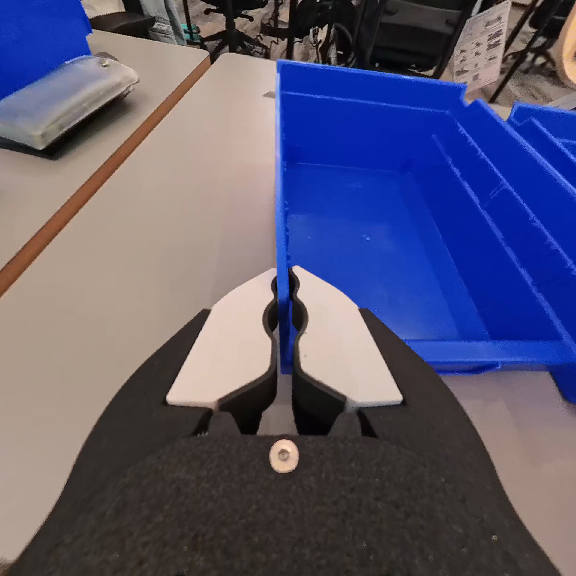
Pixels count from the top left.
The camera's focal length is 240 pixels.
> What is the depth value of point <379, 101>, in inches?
10.7
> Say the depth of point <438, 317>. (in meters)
0.225
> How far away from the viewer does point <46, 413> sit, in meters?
0.157
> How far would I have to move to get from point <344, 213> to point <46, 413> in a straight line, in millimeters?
309
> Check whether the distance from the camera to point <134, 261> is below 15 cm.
No
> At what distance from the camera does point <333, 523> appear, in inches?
1.6
